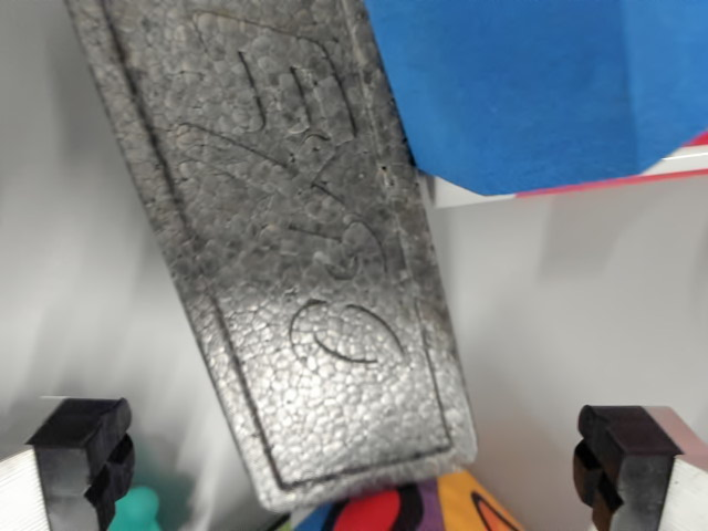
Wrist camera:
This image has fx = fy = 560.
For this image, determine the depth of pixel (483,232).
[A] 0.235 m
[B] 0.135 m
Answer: [B] 0.135 m
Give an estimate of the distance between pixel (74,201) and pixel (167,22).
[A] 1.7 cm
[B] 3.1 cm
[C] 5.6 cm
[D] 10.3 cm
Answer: [C] 5.6 cm
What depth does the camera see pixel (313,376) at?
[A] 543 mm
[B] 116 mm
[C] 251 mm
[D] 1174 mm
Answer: [B] 116 mm
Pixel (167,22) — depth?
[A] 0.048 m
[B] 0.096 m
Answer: [B] 0.096 m
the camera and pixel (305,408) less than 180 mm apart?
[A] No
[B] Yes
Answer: [B] Yes
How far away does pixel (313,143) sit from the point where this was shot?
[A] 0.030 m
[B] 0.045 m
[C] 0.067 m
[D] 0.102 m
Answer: [D] 0.102 m
